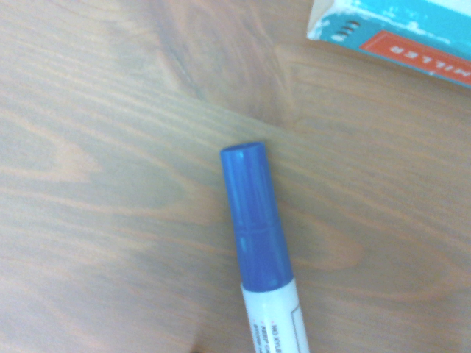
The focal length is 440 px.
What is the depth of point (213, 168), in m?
0.13
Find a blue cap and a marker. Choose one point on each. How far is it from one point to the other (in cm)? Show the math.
Blue cap: pixel (262, 249), depth ≈ 12.1 cm
Marker: pixel (268, 283), depth ≈ 12.2 cm
Gap in the image plane ≈ 1.0 cm
Depth gap = 12.2 − 12.1 = 0.1 cm
Distance = √(gap in the image plane² + depth gap²) = √(1.0² + 0.1²) = 1.0 cm
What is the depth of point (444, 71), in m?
0.11
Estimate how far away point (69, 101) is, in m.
0.13
